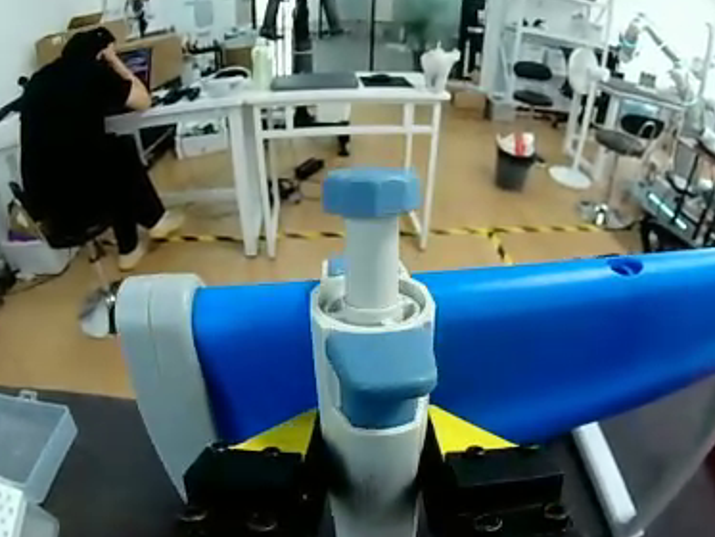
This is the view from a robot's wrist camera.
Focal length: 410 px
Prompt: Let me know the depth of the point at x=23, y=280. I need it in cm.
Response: 166.1

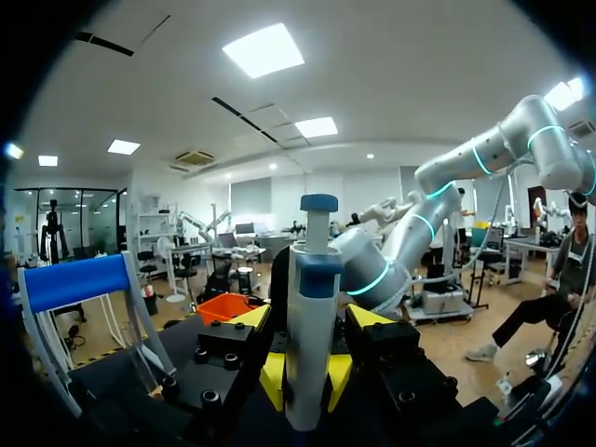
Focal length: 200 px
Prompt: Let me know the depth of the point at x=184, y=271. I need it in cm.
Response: 215.8

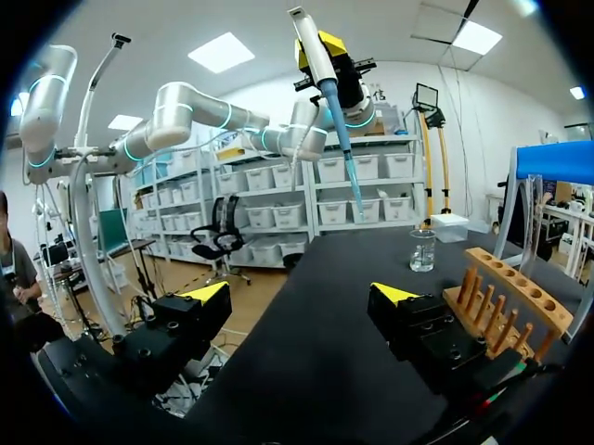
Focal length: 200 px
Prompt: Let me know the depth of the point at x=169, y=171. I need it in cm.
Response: 251.9

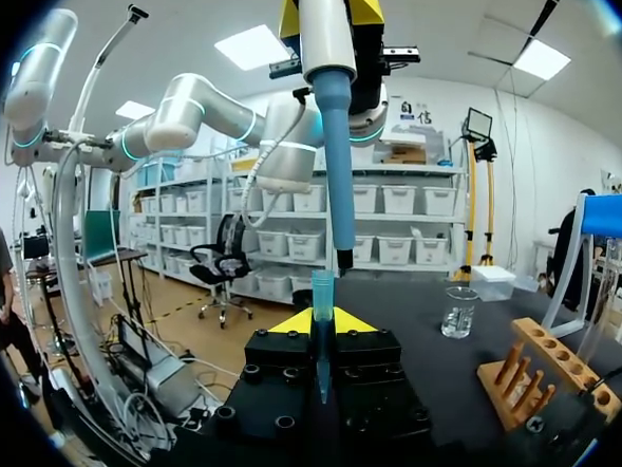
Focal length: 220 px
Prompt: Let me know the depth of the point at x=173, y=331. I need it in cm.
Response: 147.7

